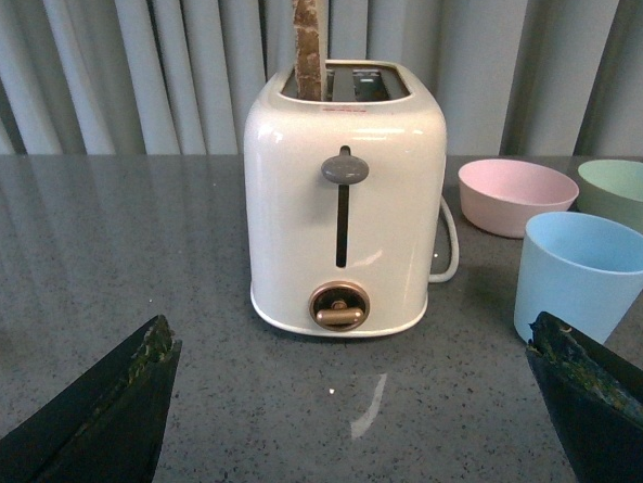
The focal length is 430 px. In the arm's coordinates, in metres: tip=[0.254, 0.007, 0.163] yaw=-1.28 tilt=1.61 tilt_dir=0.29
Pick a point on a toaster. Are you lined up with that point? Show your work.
Toaster: pixel (344, 212)
Going straight down, the gripper lands: below the picture
Offset right in the picture ≈ 0.014 m
Offset up in the picture ≈ 0.142 m
Picture right, in the arm's axes = (cos(yaw), sin(yaw)) = (cos(-1.28), sin(-1.28)) = (0.287, -0.958)
Picture up, in the arm's axes = (-sin(yaw), cos(yaw)) = (0.958, 0.287)
Move = offset right × picture right + offset up × picture up = 0.014 × (0.287, -0.958) + 0.142 × (0.958, 0.287) = (0.140, 0.027) m
Goal = tip + move = (0.254, 0.007) + (0.140, 0.027) = (0.394, 0.034) m
Length of the move = √(0.140² + 0.027²) = 0.143 m
Lined up (within 0.02 m)? 0.143 ≥ 0.02, so no
